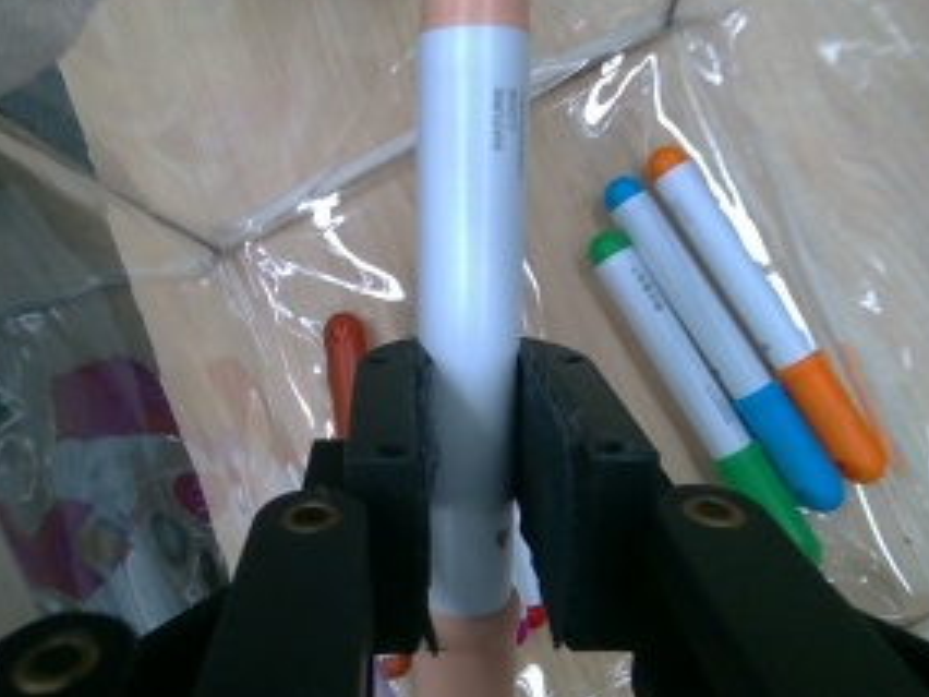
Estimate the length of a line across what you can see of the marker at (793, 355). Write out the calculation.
True size ≈ 13.3 cm
Endpoints: (658, 153), (876, 479)
Apparent size = √((876 - 658)² + (479 - 153)²) = 392 px
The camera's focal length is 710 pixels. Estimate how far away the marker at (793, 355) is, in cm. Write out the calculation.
Distance from the camera = focal length × true size / apparent size = 710 × 13.3 / 392 = 24.1 cm
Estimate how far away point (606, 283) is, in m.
0.26
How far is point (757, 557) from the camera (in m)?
0.06
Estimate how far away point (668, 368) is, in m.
0.25
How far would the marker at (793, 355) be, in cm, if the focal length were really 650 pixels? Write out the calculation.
Distance from the camera = focal length × true size / apparent size = 650 × 13.3 / 392 = 22.1 cm
